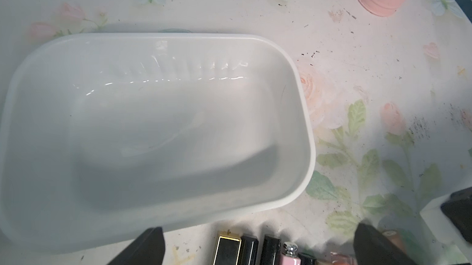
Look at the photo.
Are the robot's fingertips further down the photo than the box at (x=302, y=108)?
yes
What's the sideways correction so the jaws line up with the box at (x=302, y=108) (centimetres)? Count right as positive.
+4.4
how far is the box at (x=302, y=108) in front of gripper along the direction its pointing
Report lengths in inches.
5.0
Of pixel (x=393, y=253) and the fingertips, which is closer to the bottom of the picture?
pixel (x=393, y=253)
